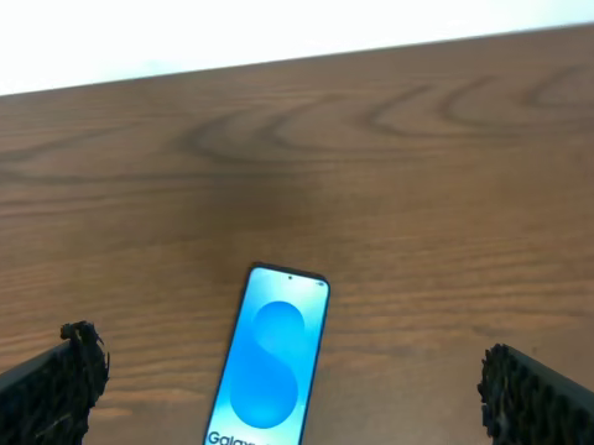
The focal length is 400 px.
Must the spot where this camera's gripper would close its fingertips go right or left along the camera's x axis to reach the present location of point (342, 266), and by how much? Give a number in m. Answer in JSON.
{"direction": "right", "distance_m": 0.044}

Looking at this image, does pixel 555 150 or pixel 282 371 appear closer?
pixel 282 371

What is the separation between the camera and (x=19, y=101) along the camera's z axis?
0.43 meters

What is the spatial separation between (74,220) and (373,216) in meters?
0.29

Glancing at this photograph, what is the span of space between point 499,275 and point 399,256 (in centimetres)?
9.7

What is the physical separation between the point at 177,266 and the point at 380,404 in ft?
0.71

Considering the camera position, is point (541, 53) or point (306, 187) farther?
point (541, 53)

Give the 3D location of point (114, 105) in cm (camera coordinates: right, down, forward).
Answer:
(-20.0, -12.8, 43.8)

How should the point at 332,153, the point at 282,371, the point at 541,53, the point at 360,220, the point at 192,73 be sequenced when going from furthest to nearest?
the point at 541,53 → the point at 192,73 → the point at 332,153 → the point at 360,220 → the point at 282,371

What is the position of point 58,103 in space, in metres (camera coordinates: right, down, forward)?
(-0.261, -0.131, 0.435)

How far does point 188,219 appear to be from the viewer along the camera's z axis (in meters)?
0.39

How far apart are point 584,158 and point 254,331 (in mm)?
402

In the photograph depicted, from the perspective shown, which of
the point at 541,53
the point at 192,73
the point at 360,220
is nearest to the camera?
the point at 360,220

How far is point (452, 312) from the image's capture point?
0.37m

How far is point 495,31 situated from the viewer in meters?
0.49

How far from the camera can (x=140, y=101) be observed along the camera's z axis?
17.36 inches

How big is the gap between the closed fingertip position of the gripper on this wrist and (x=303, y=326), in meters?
0.26

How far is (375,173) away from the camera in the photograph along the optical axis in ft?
1.38

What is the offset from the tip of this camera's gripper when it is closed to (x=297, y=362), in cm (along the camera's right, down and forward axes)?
(0.2, 8.4, 24.1)

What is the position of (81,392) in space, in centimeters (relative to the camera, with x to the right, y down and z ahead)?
(-5.0, 4.0, 9.3)

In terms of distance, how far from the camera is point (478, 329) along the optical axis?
363mm

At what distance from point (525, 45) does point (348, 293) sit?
0.40 m

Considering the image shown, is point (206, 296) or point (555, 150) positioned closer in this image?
point (206, 296)

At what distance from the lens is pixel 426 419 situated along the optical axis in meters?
0.33

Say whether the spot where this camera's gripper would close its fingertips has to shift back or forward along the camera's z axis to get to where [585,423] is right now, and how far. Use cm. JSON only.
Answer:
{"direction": "back", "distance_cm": 3.1}

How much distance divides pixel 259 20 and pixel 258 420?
37.9 centimetres

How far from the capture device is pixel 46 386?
78mm
